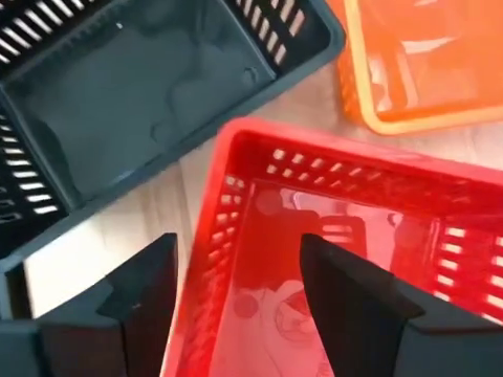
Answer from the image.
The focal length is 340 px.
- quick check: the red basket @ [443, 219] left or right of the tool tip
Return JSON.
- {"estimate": "right"}
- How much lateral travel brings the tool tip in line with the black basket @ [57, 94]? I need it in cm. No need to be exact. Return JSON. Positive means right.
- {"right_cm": -9}
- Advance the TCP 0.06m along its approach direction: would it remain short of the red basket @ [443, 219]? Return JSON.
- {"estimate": false}
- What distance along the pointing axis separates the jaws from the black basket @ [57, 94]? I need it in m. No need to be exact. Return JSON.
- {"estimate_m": 0.09}
